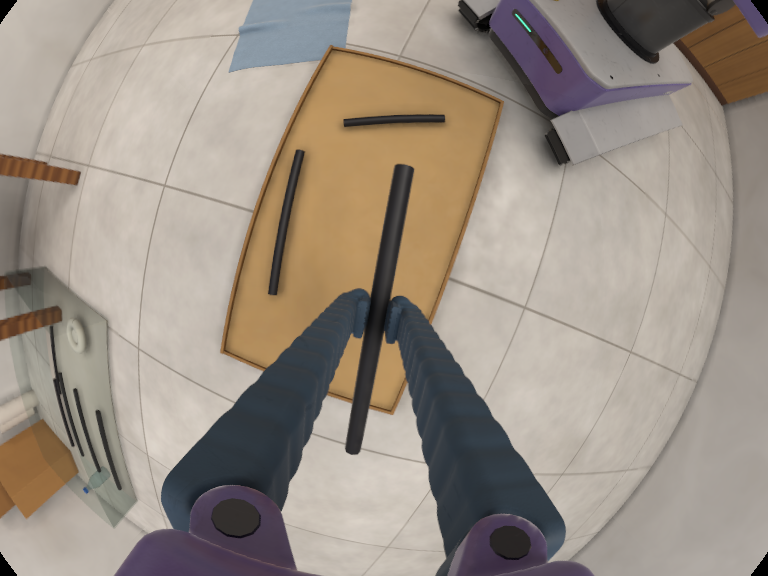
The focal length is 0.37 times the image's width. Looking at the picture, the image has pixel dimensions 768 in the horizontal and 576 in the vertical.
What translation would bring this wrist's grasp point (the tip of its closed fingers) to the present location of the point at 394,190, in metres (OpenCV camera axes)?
(0.018, -0.130, -0.024)

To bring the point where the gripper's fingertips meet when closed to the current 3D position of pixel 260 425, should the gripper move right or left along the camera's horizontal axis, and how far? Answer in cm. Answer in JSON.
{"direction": "left", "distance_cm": 2.8}

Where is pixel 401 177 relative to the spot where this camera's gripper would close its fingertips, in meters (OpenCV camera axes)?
(0.025, -0.143, -0.028)

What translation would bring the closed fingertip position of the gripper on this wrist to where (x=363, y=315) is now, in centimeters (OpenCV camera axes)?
(-1.2, -0.3, -3.4)

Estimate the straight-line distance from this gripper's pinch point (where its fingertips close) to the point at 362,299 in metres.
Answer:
0.036

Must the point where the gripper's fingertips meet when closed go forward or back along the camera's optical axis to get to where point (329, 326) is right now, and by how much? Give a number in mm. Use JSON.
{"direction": "back", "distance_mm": 125}

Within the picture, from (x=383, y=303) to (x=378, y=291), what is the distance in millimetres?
14

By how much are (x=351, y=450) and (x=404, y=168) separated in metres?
0.348

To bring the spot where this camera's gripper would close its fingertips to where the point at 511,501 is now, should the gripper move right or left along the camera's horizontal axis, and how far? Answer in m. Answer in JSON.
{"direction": "right", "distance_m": 0.039}

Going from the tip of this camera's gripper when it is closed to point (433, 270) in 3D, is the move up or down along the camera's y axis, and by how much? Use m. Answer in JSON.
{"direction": "up", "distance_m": 0.062}

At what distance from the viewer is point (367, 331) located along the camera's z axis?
302 millimetres

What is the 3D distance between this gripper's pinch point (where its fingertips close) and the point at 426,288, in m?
0.246

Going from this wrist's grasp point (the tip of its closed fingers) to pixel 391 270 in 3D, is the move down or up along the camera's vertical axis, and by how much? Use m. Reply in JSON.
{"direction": "up", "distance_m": 0.047}

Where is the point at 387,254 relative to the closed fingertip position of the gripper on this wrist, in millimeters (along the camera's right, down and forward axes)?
(11, -64, -16)

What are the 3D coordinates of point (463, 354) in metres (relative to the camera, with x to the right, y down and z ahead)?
(0.171, 0.143, 0.576)

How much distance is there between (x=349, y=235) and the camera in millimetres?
514

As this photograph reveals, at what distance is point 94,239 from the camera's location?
0.516 m

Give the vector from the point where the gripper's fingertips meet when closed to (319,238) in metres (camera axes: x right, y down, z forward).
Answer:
(-0.114, -0.122, 0.212)

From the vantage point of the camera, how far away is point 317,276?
20.58 inches
